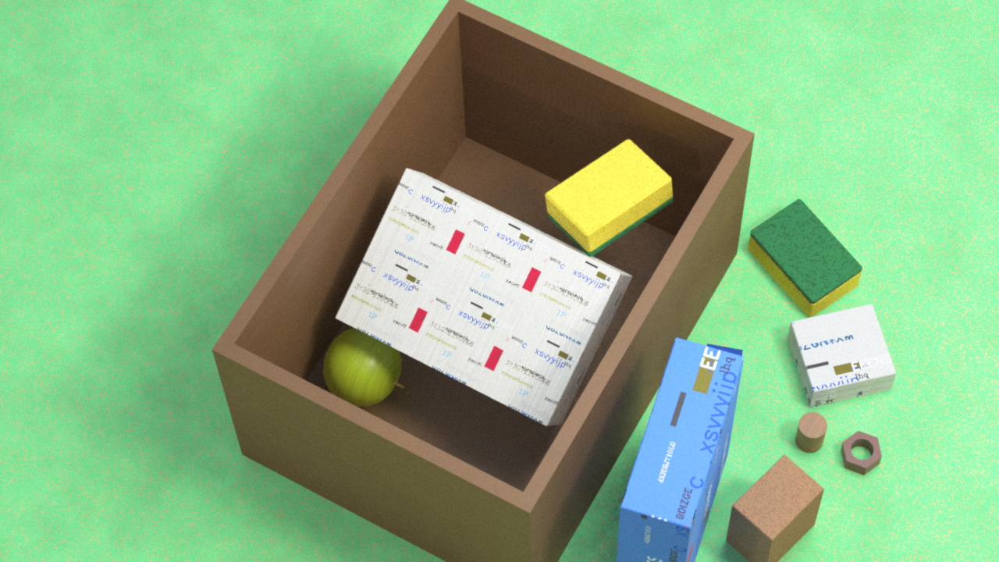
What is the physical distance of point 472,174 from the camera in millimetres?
2296

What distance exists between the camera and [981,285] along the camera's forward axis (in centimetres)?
223.4

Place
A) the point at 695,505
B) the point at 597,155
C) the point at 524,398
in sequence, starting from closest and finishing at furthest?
the point at 695,505 < the point at 524,398 < the point at 597,155

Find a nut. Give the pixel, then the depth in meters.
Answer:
(866, 443), 2.152 meters

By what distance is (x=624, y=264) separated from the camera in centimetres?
224.8

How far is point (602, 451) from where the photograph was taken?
2075 mm

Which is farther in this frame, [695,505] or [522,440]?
[522,440]

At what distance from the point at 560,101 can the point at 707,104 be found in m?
0.225

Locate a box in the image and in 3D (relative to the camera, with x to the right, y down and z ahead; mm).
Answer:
[483,297], at (-14, 15, 2078)

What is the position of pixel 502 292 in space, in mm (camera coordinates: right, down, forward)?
(2, 10, 2074)

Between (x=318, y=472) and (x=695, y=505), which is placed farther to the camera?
(x=318, y=472)

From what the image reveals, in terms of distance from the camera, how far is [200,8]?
2.393 meters

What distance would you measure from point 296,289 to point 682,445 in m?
0.367

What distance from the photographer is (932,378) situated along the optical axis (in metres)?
2.191

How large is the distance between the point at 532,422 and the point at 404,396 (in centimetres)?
12.0

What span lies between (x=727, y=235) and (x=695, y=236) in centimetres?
14.9

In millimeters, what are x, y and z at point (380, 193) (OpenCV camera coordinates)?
(-107, -79, 2151)

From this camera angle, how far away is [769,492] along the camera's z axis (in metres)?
2.051

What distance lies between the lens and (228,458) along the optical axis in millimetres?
2167
